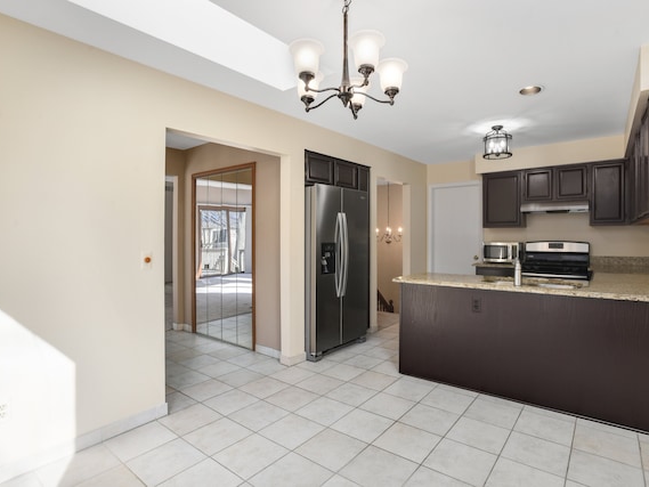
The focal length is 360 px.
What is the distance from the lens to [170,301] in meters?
7.38

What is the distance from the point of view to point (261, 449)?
2303 millimetres

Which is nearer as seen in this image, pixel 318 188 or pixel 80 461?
pixel 80 461

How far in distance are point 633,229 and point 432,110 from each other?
10.6ft

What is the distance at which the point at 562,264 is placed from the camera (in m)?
4.75

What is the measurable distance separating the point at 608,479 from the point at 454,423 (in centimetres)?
90

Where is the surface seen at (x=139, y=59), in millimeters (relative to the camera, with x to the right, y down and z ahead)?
(-1304, -1301, 2608)

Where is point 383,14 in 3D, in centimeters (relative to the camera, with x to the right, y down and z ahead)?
(35, -133, 208)

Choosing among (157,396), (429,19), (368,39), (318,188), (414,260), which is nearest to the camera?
(368,39)

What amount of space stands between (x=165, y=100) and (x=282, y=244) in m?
1.70

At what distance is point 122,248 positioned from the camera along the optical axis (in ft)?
8.45

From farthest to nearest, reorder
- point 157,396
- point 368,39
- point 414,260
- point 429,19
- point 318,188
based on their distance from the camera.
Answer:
point 414,260
point 318,188
point 157,396
point 429,19
point 368,39

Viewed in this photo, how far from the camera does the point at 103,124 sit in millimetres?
2481

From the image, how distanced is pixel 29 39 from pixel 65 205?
0.98 m

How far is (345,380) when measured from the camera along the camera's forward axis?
340cm

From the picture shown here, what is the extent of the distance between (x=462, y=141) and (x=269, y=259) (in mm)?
2966

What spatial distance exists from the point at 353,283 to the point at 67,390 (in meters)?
2.89

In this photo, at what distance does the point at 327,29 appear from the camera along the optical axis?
7.39 feet

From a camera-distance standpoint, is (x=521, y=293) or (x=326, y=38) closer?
(x=326, y=38)

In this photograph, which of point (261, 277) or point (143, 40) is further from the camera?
point (261, 277)

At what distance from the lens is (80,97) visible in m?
2.38

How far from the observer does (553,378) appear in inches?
107

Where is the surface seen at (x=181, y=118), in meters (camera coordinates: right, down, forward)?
(-1.12, -0.99, 2.89)
